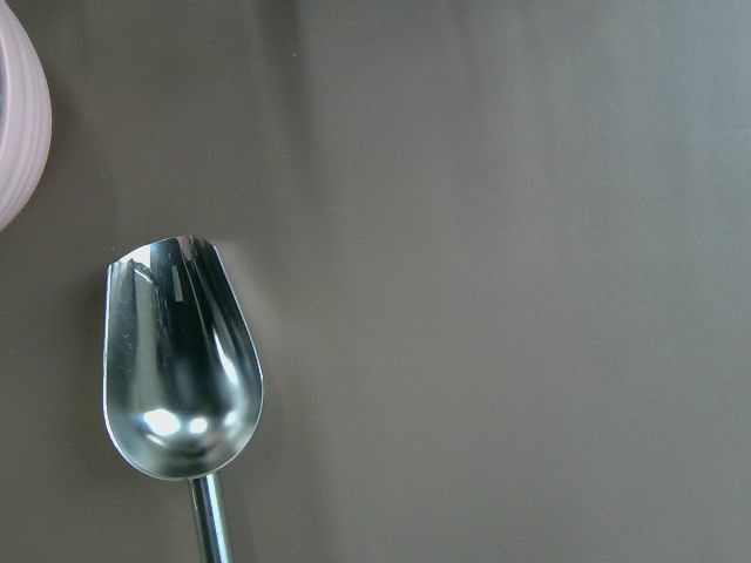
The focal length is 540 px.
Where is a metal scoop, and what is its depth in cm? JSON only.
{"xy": [183, 381], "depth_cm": 33.4}
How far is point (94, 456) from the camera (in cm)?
36.5
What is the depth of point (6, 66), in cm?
25.3
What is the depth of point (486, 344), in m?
0.36
